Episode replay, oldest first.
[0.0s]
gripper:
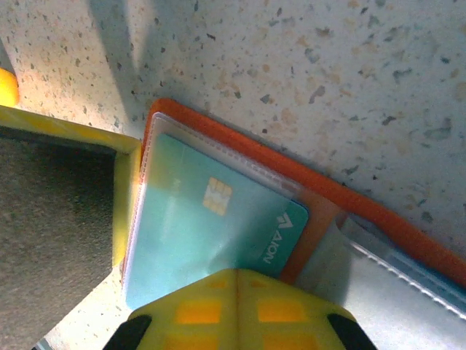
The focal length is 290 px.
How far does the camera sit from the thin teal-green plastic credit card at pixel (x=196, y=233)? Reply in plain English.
The depth is 0.095 metres.
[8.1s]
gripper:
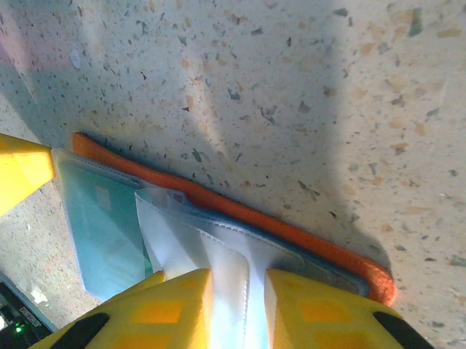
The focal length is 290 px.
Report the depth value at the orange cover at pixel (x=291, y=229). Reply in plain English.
The depth is 0.086 metres.
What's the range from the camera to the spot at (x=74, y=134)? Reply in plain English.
Looks like 0.138 metres.
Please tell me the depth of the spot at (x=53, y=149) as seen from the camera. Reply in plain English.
0.138 metres or so.
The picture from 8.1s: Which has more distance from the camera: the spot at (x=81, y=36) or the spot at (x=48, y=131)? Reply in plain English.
The spot at (x=48, y=131) is the more distant one.
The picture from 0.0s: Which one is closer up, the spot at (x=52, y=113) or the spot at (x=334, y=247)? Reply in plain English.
The spot at (x=334, y=247) is the nearer one.
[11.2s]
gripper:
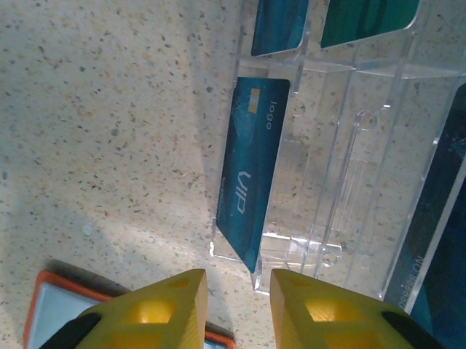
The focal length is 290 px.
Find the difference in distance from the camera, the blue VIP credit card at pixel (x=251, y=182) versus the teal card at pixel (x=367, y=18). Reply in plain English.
That's about 0.037 metres.
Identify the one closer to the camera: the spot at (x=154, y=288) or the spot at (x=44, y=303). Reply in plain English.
Closer: the spot at (x=154, y=288)
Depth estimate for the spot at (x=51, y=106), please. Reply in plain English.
Roughly 0.170 metres from the viewpoint.
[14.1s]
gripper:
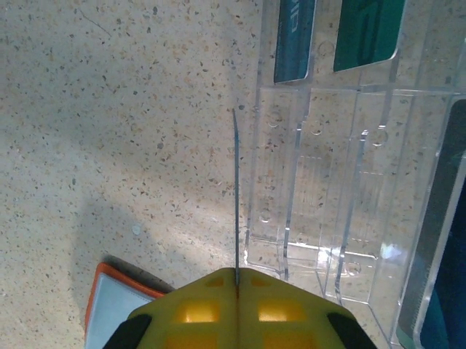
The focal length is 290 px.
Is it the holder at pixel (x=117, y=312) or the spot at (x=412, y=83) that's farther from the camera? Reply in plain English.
The holder at pixel (x=117, y=312), by depth.
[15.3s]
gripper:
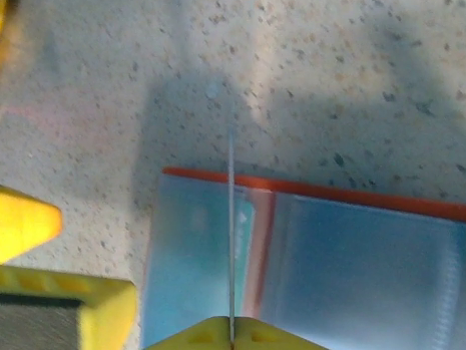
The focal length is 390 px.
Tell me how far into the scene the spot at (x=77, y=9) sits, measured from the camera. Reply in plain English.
I'd say 0.272 metres.
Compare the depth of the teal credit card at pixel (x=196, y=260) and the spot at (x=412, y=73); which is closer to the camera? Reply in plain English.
Closer: the spot at (x=412, y=73)
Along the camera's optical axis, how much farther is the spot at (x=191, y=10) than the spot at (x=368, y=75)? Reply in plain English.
About 0.061 metres further away.
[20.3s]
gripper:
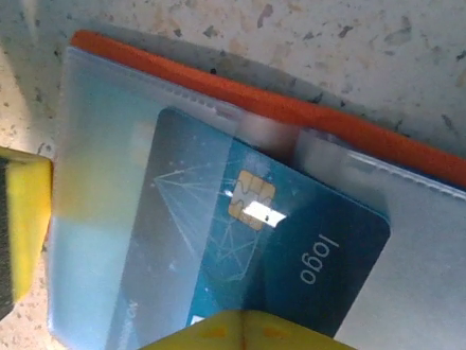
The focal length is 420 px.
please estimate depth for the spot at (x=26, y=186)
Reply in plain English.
0.093 metres from the camera.
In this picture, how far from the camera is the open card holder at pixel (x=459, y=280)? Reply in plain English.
Approximately 0.072 metres.
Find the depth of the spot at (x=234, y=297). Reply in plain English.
Looks like 0.093 metres.
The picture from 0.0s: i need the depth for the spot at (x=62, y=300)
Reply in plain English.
Depth: 0.067 metres.
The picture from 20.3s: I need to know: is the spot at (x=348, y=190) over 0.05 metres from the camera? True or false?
True.
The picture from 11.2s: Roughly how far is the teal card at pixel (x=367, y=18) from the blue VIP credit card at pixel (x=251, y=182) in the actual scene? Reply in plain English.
Somewhere around 0.076 metres.
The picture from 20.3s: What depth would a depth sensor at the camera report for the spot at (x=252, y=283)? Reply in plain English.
Approximately 0.090 metres.
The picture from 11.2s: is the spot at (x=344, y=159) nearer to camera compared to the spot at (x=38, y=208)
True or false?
True.
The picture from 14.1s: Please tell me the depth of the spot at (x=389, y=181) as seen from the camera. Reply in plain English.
Maybe 0.162 metres.
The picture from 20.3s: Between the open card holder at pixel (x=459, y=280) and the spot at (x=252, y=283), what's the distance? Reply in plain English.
I get 0.040 metres.
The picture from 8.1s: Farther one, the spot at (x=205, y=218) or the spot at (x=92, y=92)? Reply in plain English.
The spot at (x=92, y=92), it's more distant.
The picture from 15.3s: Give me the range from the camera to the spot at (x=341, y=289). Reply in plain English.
Roughly 0.124 metres.
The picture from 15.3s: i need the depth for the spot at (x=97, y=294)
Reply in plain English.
About 0.114 metres from the camera.
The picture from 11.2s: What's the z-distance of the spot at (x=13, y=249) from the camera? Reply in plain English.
Maybe 0.203 metres.
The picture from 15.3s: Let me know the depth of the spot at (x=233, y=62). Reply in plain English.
Around 0.176 metres.
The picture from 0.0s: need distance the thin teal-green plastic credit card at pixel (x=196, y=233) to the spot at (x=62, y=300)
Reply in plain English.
Roughly 0.041 metres in a straight line.
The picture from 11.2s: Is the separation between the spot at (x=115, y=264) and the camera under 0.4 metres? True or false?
True.
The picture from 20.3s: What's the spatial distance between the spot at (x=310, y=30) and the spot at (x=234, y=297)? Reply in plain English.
Roughly 0.059 metres in a straight line.
